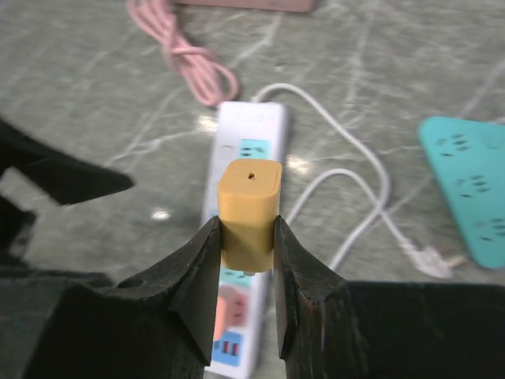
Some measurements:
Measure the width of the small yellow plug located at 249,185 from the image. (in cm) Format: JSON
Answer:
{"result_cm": 2.5}
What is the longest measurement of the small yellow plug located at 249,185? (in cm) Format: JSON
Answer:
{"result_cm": 5.6}
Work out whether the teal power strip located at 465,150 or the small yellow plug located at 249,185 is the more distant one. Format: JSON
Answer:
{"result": "teal power strip"}
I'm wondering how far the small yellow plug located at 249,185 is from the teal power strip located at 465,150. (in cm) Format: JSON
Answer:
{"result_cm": 24.8}
